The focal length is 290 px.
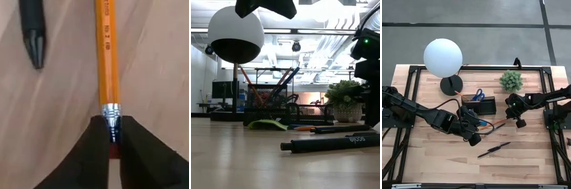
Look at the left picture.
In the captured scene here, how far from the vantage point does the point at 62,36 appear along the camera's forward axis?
120 mm

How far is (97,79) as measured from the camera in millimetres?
119

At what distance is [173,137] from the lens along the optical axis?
118mm

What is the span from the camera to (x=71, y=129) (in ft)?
0.38

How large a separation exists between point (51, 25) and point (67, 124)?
1.62 inches

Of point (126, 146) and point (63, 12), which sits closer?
point (126, 146)

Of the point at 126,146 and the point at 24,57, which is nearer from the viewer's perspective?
the point at 126,146

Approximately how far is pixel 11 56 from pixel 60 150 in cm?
4.3

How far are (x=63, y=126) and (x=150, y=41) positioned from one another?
5.0cm

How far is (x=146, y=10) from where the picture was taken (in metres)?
0.12

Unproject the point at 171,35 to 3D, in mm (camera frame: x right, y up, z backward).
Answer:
(32, 25, -123)

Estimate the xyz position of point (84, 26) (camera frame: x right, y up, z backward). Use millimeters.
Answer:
(-4, 28, -122)

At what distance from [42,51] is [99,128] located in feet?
0.13

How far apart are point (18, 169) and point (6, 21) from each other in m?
0.06

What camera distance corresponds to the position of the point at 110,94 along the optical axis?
0.11 m

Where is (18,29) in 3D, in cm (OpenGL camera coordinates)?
(-3.1, 2.7, -11.9)

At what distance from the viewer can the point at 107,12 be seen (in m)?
0.11

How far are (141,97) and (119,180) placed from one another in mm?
39

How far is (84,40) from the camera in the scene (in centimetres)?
12.1

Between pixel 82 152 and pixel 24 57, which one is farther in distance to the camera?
pixel 24 57

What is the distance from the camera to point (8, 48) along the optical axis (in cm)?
11.8
